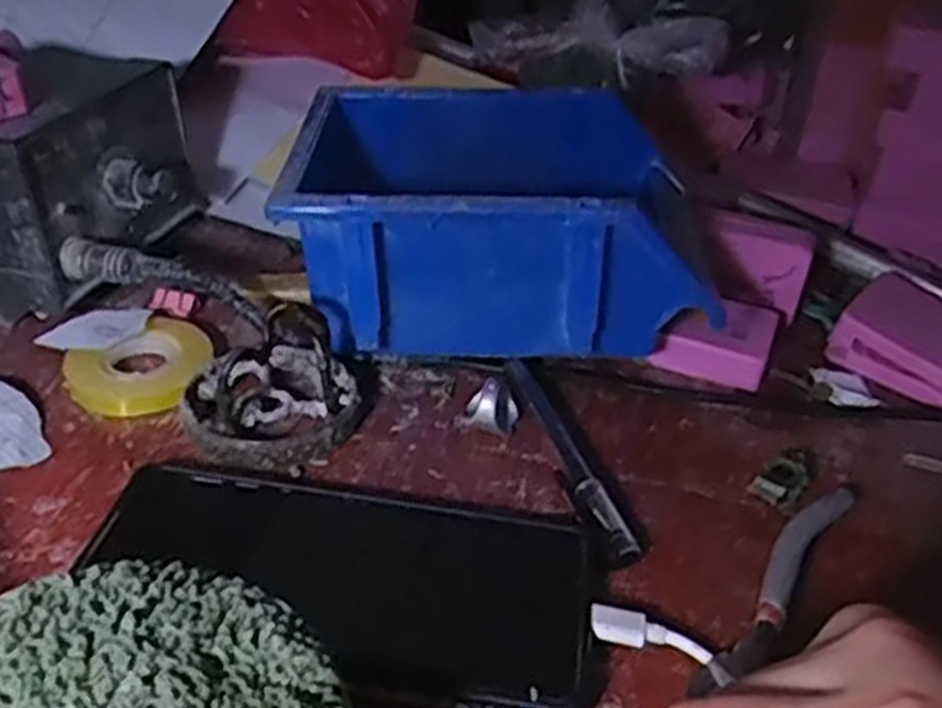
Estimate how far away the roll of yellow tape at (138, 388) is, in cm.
38.8
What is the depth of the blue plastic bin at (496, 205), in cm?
41.7
